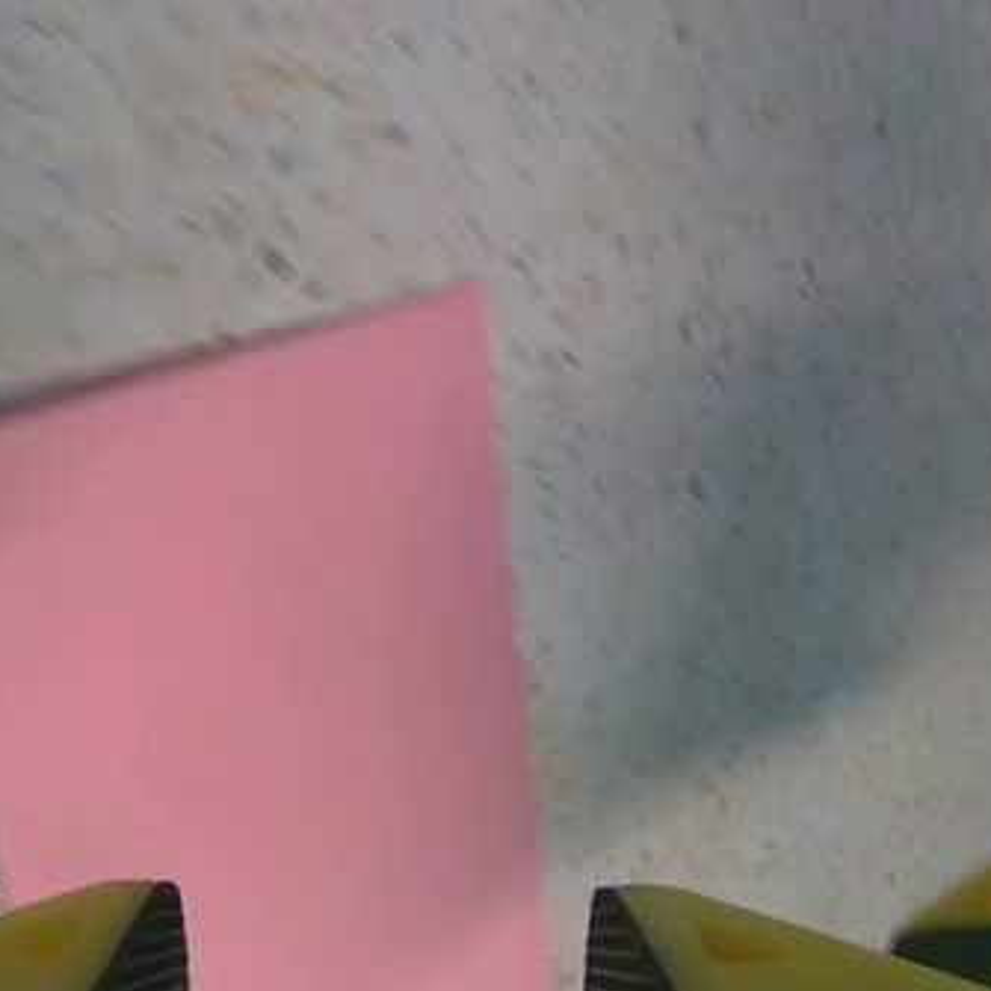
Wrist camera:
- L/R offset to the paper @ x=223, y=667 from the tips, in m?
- Left by 0.022 m
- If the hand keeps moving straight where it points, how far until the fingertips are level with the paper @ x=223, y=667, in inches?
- 2.5 in
